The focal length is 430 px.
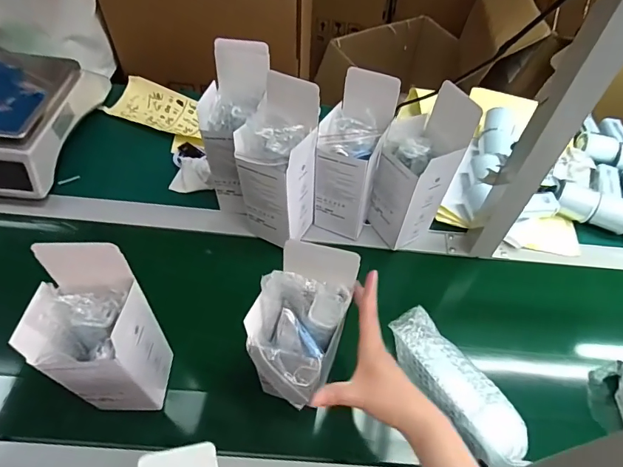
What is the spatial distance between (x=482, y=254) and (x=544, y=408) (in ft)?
0.78

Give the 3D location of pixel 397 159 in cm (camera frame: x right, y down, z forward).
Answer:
(11.5, -9.7, 56.7)

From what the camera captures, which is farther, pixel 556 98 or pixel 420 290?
pixel 420 290

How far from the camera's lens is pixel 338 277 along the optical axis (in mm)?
401

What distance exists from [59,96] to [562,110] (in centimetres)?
68.9

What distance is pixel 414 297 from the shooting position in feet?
2.51

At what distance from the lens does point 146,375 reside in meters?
0.47

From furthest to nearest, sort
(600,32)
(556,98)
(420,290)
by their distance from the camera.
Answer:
(420,290)
(556,98)
(600,32)

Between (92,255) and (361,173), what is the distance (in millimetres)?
330

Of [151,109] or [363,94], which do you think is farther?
[151,109]

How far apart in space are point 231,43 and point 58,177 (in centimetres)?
36.0

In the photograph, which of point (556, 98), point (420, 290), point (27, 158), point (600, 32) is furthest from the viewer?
point (420, 290)

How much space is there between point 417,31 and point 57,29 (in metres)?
1.35

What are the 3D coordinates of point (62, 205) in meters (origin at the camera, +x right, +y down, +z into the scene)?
(-0.397, -0.044, 0.717)

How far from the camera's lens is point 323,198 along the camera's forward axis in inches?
24.98

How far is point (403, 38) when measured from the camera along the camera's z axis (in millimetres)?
1728

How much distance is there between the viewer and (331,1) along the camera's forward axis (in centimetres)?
172.6

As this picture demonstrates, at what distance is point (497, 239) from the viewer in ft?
2.06

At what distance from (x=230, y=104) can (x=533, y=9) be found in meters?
1.02

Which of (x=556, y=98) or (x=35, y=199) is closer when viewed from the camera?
(x=556, y=98)

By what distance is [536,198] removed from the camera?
2.268 ft

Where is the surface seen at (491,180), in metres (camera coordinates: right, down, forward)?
(0.249, -0.073, 0.584)

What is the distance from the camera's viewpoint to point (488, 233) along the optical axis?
0.62 m
